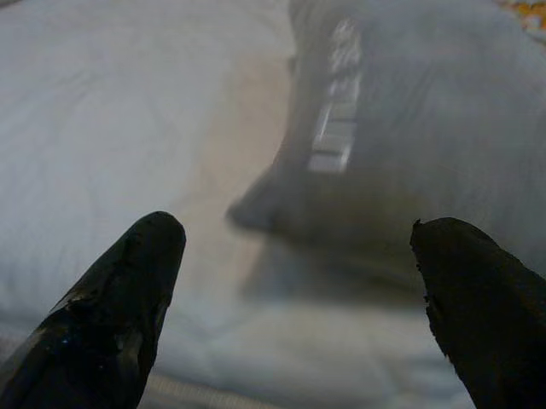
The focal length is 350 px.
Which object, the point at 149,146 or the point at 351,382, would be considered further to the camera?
the point at 149,146

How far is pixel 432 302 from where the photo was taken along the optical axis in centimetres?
9.2

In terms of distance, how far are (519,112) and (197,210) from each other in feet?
0.802

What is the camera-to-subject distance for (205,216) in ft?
1.009

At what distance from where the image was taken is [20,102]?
0.405m

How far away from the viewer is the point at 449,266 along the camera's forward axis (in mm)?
85

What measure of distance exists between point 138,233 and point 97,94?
0.417 m

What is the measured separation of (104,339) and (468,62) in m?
0.224

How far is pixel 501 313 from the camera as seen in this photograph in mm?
67

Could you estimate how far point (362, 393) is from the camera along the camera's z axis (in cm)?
25.1

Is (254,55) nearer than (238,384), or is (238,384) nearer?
(238,384)

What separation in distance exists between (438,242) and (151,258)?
0.238 feet

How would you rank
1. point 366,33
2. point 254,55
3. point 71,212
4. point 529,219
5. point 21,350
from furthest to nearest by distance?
point 254,55, point 71,212, point 366,33, point 529,219, point 21,350

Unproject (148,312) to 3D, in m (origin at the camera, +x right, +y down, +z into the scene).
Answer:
(-0.027, 0.023, 0.073)

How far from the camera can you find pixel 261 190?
20.2cm

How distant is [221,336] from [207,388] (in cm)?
4.8

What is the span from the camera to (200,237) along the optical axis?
11.59 inches

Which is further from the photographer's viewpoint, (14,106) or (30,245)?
(14,106)

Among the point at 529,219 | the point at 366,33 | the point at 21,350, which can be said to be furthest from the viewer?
the point at 366,33

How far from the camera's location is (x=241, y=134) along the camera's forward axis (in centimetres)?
38.9

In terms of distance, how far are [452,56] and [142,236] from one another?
0.663 ft

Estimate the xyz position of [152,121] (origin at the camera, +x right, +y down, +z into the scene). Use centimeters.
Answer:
(-14.1, -9.3, 39.6)

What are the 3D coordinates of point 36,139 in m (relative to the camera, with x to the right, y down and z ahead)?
(-0.253, -0.067, 0.363)
